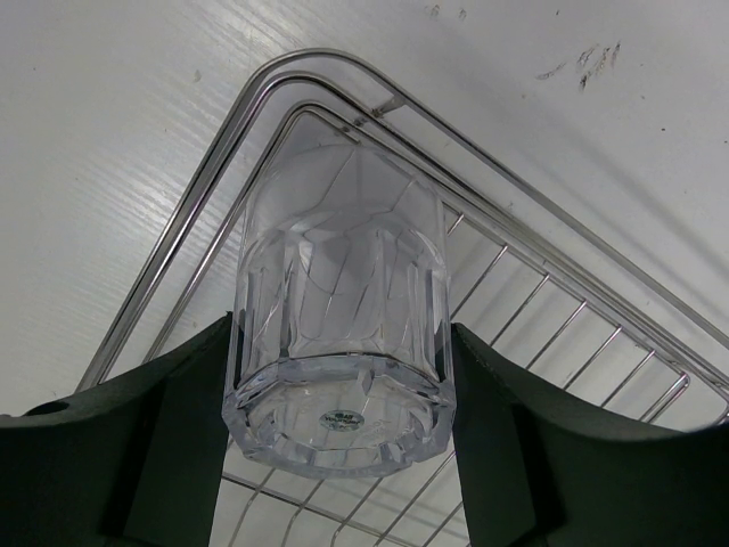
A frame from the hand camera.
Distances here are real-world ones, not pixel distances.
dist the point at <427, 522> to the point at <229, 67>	32.1 centimeters
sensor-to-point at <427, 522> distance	32.6 centimeters
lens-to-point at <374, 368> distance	11.0 centimeters
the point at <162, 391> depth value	8.6 centimeters
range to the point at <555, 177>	23.6 centimeters
